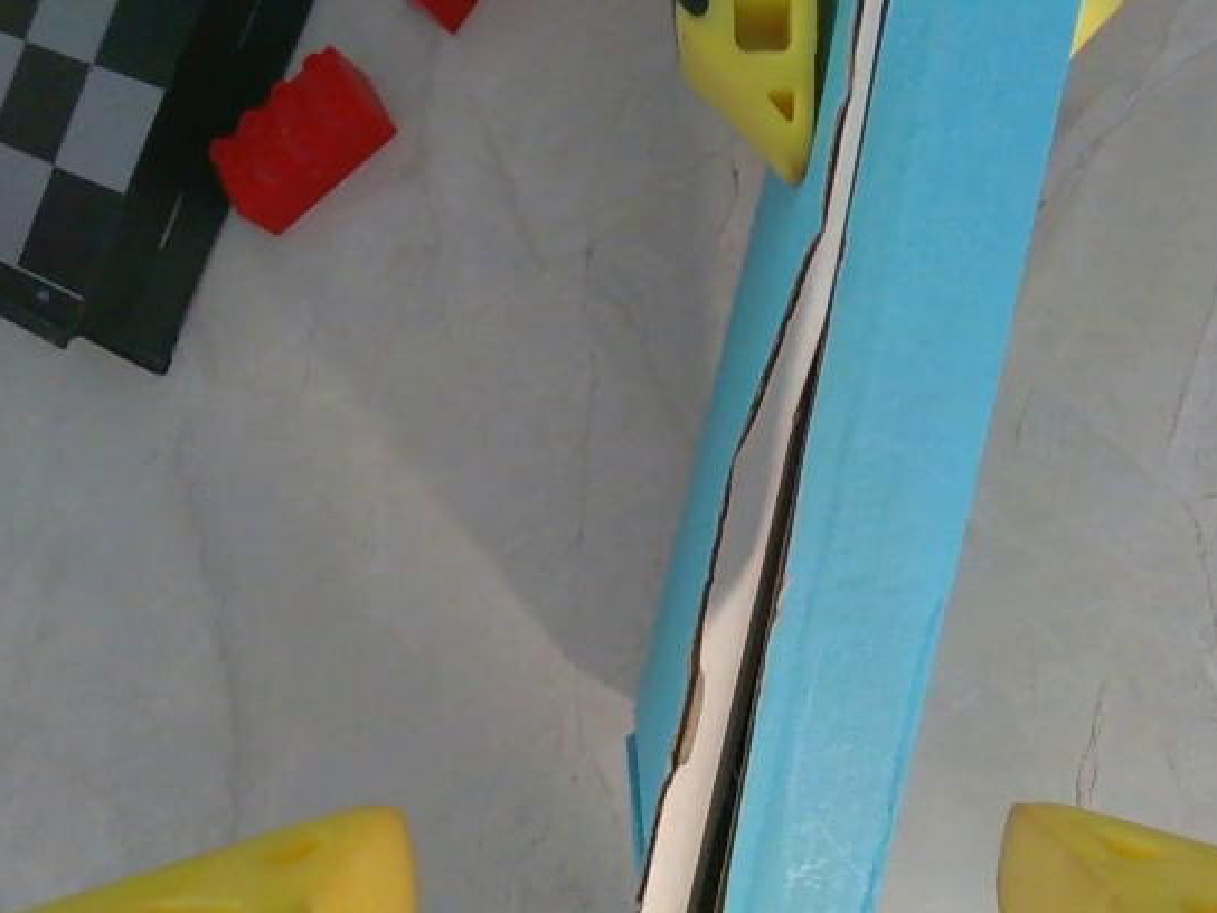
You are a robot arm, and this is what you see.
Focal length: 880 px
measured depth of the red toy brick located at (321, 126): 31.2 cm
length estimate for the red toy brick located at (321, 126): 6.7 cm
